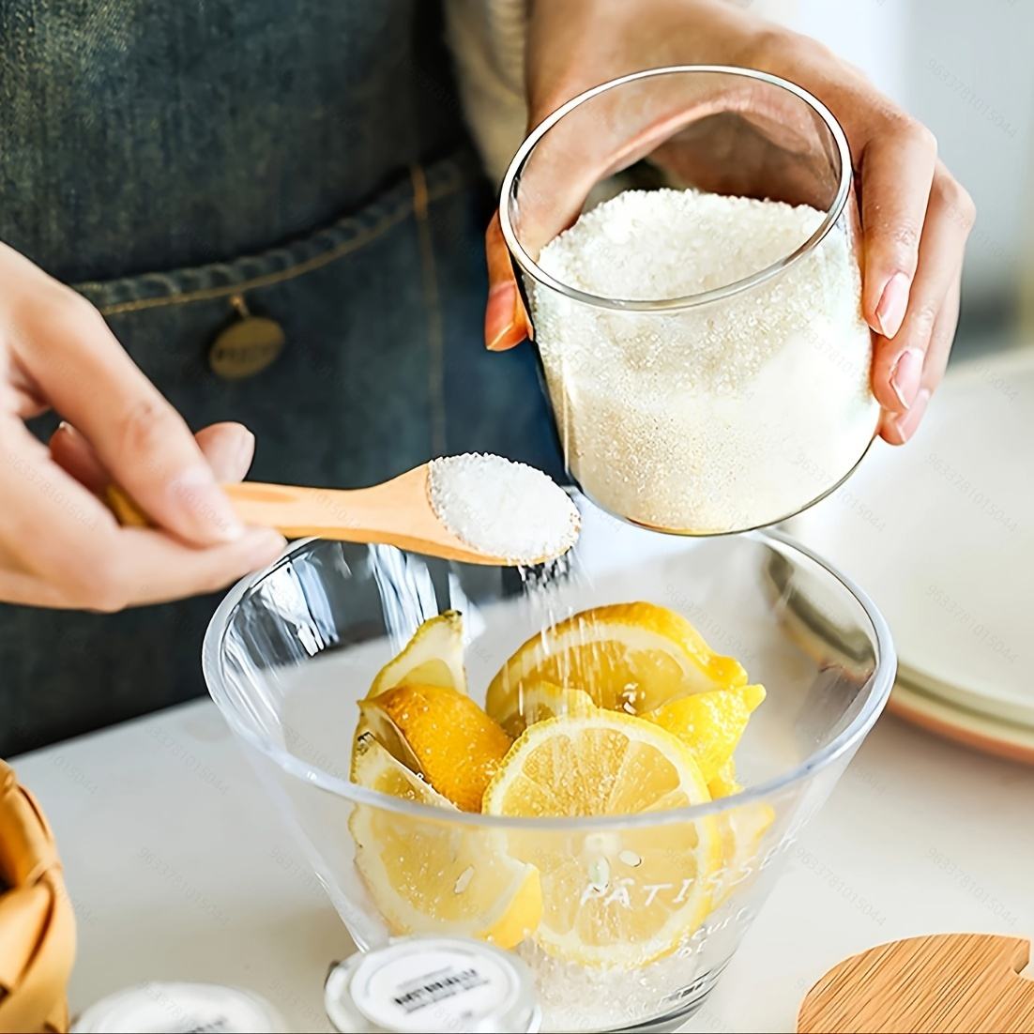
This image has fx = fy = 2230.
Depth to the lemon slice located at (615, 661), please. Report lengths in inches. -> I'd estimate 23.4 inches.
Between the wooden spoon located at (343, 516) and the lemon slice located at (615, 661), how far is it (inches)? -> About 3.7 inches, straight-line.
Give me the longest visible dimension of the lemon slice located at (615, 661). Report lengths in inches. -> 2.5 inches end to end.
